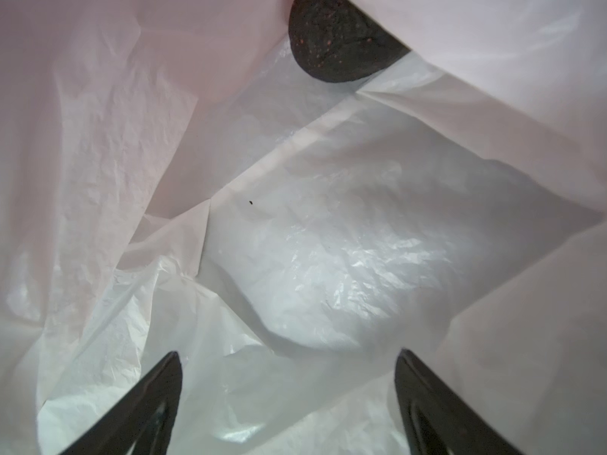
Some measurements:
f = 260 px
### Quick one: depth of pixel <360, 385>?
About 192 mm

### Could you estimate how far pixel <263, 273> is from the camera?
About 230 mm

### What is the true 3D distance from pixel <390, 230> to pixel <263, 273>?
About 115 mm

